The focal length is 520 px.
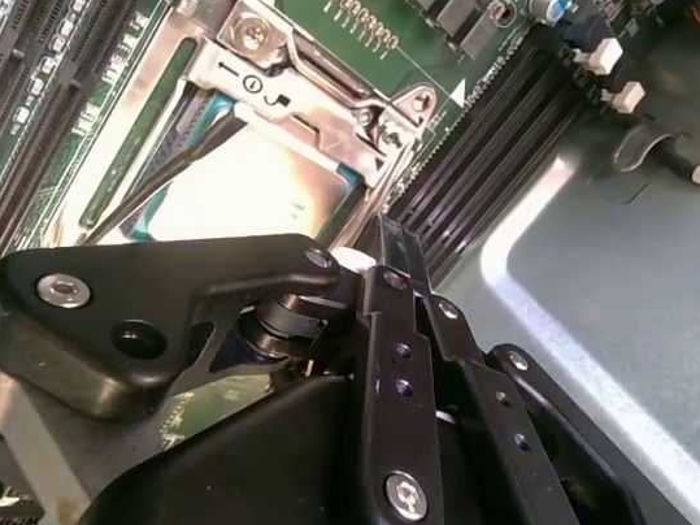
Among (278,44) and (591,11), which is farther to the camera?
(591,11)

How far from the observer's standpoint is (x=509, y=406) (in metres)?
0.090

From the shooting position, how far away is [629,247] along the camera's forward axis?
15.8cm

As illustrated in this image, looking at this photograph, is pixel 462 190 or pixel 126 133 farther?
pixel 462 190

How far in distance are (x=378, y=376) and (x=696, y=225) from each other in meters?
0.120

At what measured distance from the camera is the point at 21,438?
66 millimetres

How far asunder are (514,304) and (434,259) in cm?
3.2

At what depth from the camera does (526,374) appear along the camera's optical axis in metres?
0.111

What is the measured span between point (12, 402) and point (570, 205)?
16.7cm

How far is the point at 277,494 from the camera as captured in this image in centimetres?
6.2

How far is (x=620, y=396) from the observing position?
145mm

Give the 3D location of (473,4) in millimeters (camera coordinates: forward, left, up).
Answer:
(126, -31, 64)

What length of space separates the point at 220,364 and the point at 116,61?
6.6 cm

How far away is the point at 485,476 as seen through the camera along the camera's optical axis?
7.7 cm

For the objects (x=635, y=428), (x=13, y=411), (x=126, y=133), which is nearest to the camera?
(x=13, y=411)

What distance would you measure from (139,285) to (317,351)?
0.045 metres

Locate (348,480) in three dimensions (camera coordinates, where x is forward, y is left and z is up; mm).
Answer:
(64, 0, -27)

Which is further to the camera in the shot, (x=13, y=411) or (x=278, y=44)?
(x=278, y=44)

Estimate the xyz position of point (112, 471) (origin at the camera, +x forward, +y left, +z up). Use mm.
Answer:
(62, 29, -25)

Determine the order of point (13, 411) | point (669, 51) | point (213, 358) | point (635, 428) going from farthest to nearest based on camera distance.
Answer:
point (669, 51)
point (635, 428)
point (213, 358)
point (13, 411)

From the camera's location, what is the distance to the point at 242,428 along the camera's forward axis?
0.228ft

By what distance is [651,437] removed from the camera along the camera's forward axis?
136 millimetres
